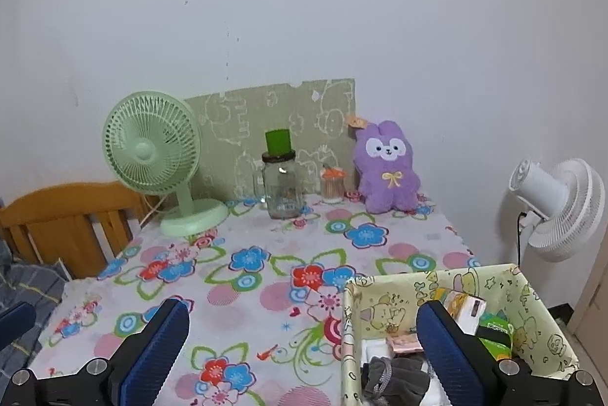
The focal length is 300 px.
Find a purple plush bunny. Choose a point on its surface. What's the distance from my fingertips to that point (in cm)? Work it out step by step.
Where the fingertips would meet: at (304, 303), depth ≈ 12.9 cm
Purple plush bunny: at (387, 167), depth ≈ 61.7 cm
Forward = object depth - fingertip depth = 61.7 - 12.9 = 48.8 cm
Right of the fingertips ≈ 17.9 cm
Down from the fingertips ≈ -14.8 cm
Distance = sqrt(forward^2 + right^2 + down^2) = sqrt(48.8^2 + 17.9^2 + (-14.8)^2) = 54.0 cm
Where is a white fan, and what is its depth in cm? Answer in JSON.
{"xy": [555, 210], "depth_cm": 56.0}
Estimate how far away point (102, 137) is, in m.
0.503
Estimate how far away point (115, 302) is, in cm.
43.2
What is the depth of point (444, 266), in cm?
44.0
